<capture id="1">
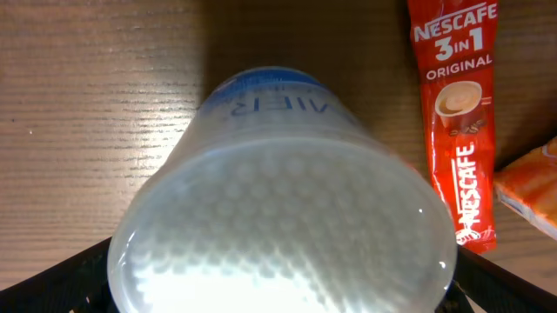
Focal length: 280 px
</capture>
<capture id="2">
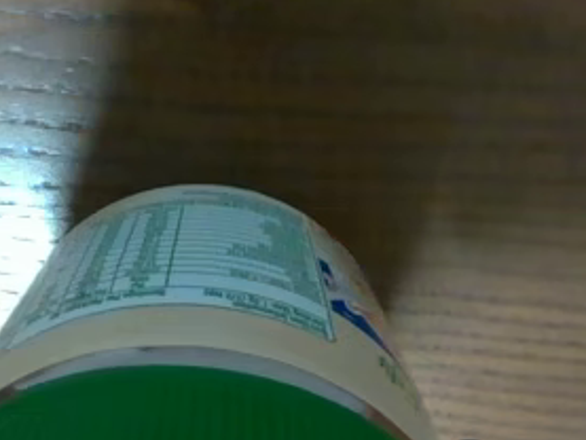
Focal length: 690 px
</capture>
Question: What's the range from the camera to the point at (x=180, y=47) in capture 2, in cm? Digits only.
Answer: 11.4

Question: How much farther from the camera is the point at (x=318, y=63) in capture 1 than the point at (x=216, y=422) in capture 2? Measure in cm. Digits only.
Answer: 6.4

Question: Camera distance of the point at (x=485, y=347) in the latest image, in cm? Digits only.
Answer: 13.8

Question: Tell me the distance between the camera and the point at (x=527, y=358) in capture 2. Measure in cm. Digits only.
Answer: 14.0

